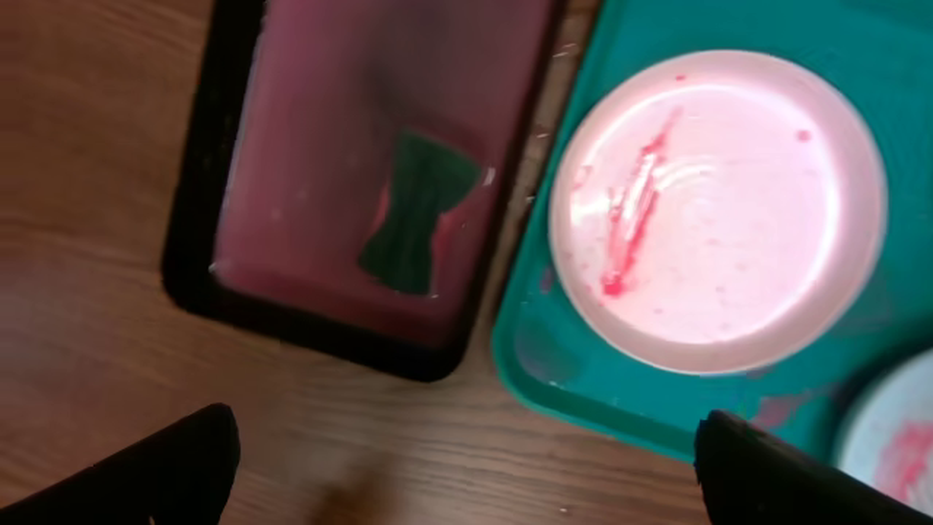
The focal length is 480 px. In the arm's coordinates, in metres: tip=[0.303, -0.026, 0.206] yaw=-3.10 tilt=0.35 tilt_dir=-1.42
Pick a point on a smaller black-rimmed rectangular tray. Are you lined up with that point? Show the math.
Smaller black-rimmed rectangular tray: at (191, 219)
Where the gripper would land: (480, 283)
Error right in the image ≈ -0.174 m
Error up in the image ≈ 0.039 m
Image right, in the arm's axes = (cos(yaw), sin(yaw)) = (cos(-3.10), sin(-3.10)) = (-0.999, -0.042)
Image up, in the arm's axes = (-sin(yaw), cos(yaw)) = (0.042, -0.999)
Move = error right × image right + error up × image up = -0.174 × (-0.999, -0.042) + 0.039 × (0.042, -0.999) = (0.175, -0.032) m
Target = tip + move = (0.303, -0.026) + (0.175, -0.032) = (0.478, -0.058) m
Distance to move = √(0.175² + (-0.032)²) = 0.178 m
Lined up (within 0.02 m)? 0.178 ≥ 0.02, so no
